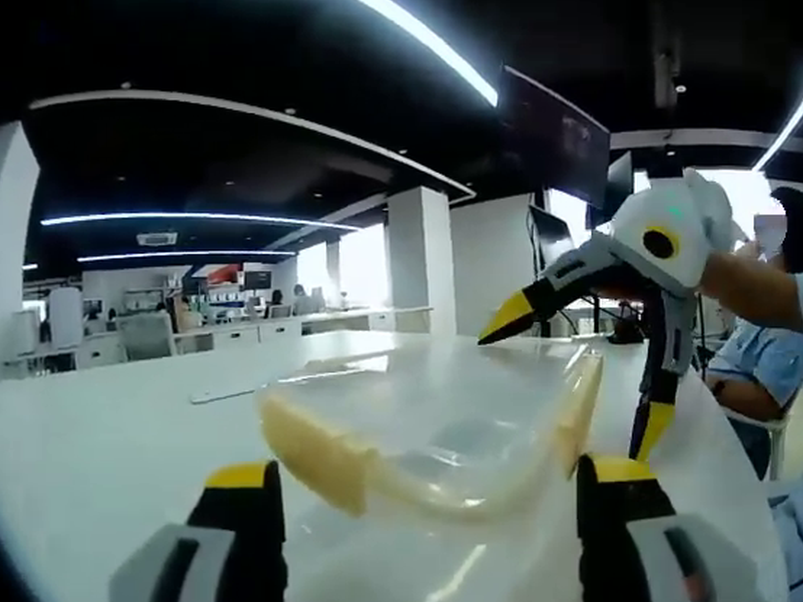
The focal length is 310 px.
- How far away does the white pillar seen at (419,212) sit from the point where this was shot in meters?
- 4.35 meters
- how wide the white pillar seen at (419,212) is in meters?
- 0.99 meters
